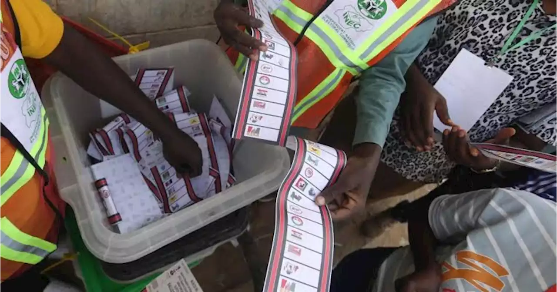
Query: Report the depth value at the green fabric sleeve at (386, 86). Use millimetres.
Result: roughly 1642 mm
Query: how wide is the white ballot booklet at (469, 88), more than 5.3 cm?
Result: yes
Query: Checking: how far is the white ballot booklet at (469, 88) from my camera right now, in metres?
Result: roughly 1.740 m
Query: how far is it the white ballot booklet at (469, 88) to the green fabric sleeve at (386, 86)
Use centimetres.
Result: roughly 22.5 cm
